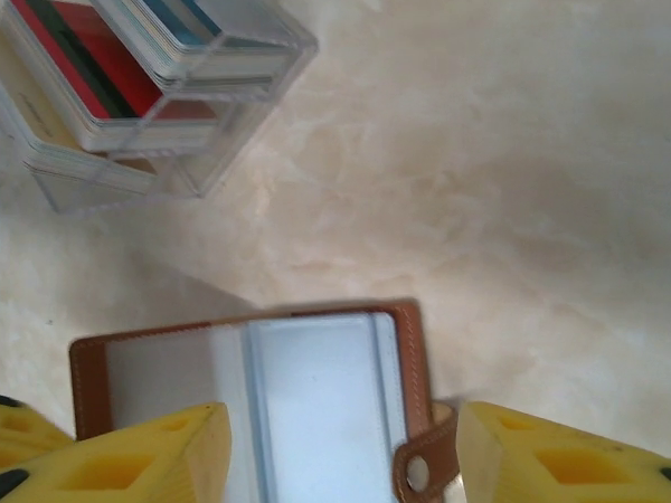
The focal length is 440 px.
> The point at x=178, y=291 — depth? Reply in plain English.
235 millimeters from the camera.
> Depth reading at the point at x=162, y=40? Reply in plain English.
Estimated at 164 millimeters.
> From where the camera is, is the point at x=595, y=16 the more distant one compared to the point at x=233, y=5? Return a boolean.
false
